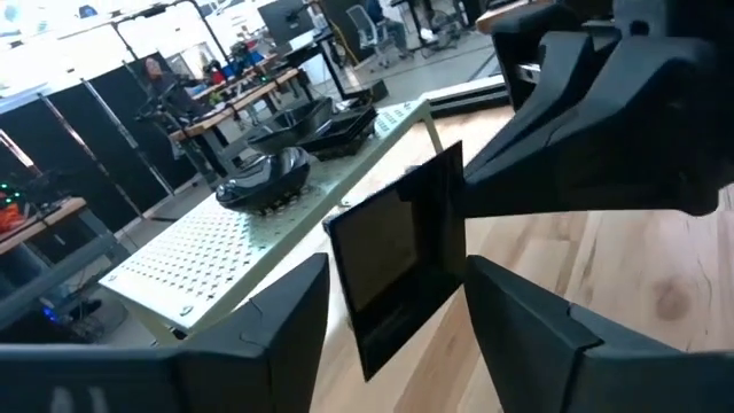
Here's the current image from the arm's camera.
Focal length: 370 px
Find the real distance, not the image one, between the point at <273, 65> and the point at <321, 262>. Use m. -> 4.16 metres
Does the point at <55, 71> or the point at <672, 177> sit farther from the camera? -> the point at <55, 71>
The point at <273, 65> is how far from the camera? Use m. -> 3.85 metres
